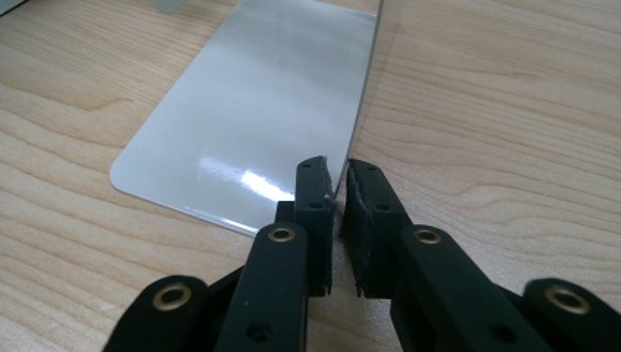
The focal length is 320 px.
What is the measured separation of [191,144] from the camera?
129 mm

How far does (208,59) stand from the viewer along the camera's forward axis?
0.154m

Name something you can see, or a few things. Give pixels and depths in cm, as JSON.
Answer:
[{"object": "thin upright metal panel", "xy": [366, 79], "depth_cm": 14.8}]

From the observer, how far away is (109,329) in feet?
0.310

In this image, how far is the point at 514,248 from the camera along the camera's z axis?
0.107 meters

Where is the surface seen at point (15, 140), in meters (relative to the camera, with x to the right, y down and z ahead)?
(-0.122, -0.015, 0.131)

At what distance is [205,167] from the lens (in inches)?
4.85

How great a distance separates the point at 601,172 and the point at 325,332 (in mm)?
122

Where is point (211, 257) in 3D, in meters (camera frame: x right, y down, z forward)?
(-0.033, 0.027, 0.106)

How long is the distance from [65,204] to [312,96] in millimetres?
105

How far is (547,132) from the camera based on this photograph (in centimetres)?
13.2

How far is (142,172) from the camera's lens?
122 millimetres

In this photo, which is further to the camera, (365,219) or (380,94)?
(380,94)

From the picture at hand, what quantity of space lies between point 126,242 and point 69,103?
3.07 inches

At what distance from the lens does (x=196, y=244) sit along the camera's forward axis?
0.108m

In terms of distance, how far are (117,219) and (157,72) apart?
75 mm

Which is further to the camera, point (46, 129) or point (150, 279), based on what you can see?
point (46, 129)

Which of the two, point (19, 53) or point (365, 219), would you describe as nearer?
point (365, 219)
